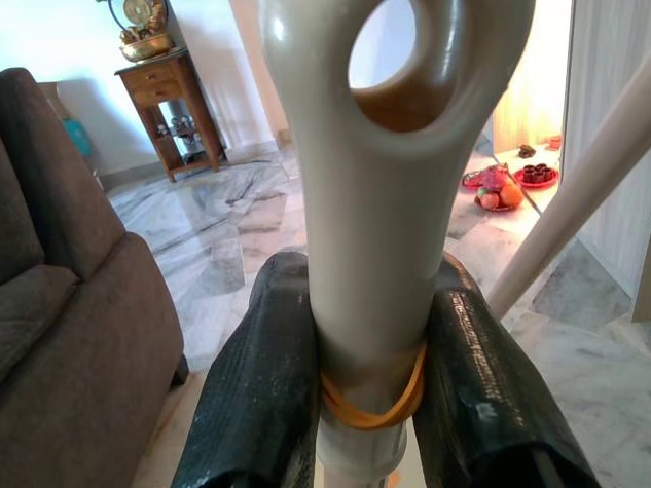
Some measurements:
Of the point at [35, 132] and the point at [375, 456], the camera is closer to the point at [375, 456].
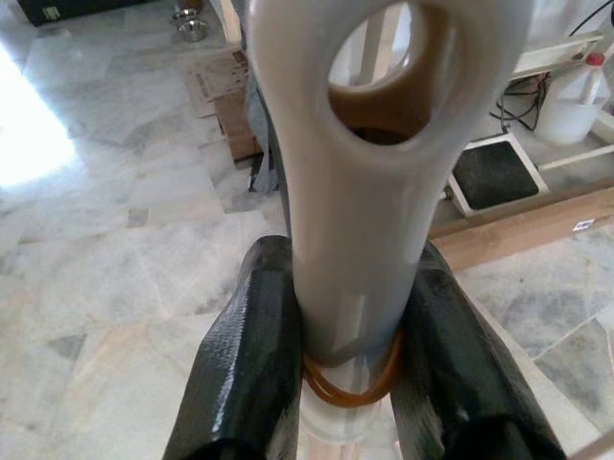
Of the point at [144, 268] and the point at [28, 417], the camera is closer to the point at [28, 417].
